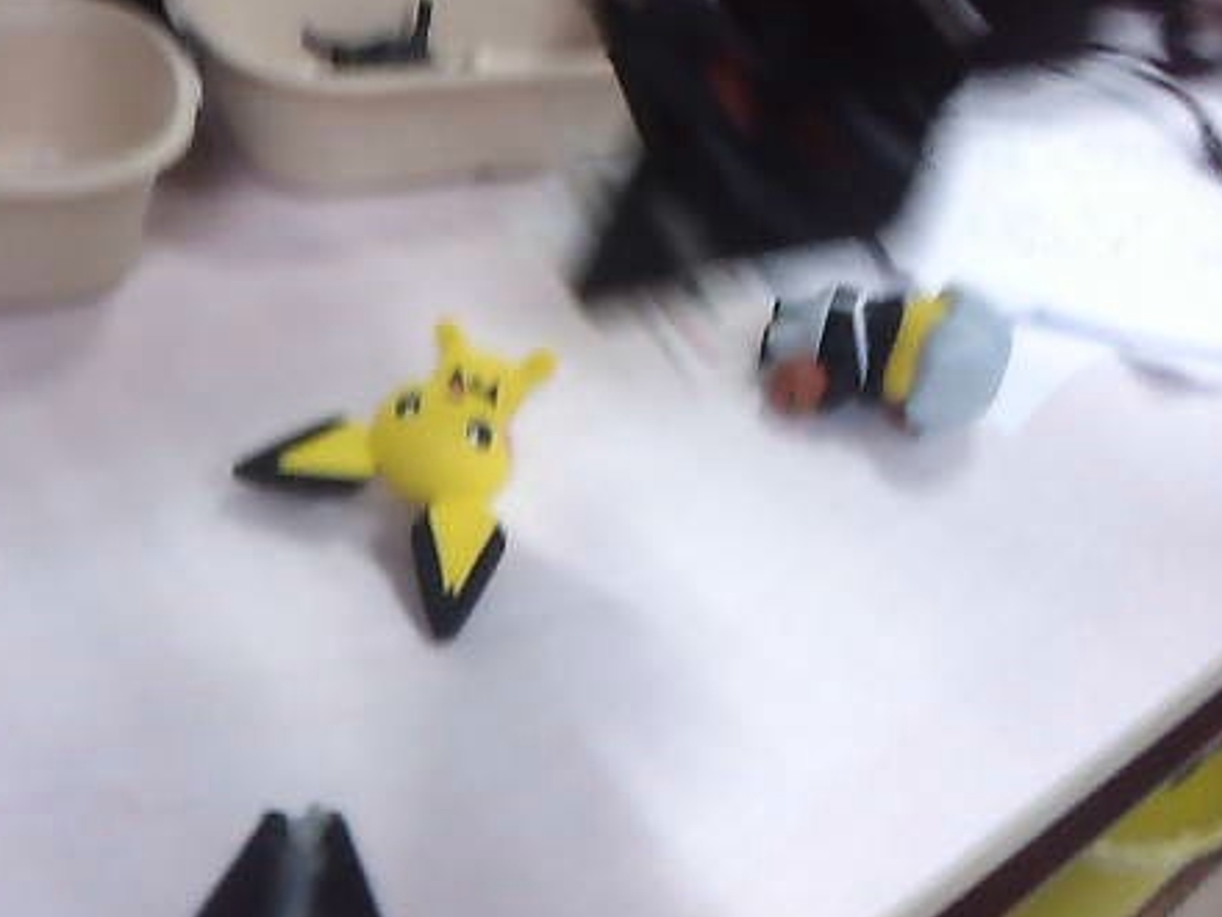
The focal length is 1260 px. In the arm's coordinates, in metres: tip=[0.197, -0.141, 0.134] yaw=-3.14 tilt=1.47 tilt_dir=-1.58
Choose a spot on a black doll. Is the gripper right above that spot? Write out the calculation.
Black doll: at (367, 40)
Going straight down, the gripper lands: below the picture
Gap right in the picture: about -0.009 m
Gap up in the picture: about 0.390 m
Picture right, in the arm's axes = (cos(yaw), sin(yaw)) = (cos(-3.14), sin(-3.14)) = (-1.000, -0.002)
Picture up, in the arm's axes = (-sin(yaw), cos(yaw)) = (0.002, -1.000)
Move = gap right * picture right + gap up * picture up = -0.009 * (-1.000, -0.002) + 0.390 * (0.002, -1.000) = (0.010, -0.390) m
New position = tip + move = (0.197, -0.141) + (0.010, -0.390) = (0.207, -0.531) m
Distance to move = sqrt(0.010^2 + (-0.390)^2) = 0.390 m
Lined up (within 0.02 m)? 0.390 >= 0.02, so no
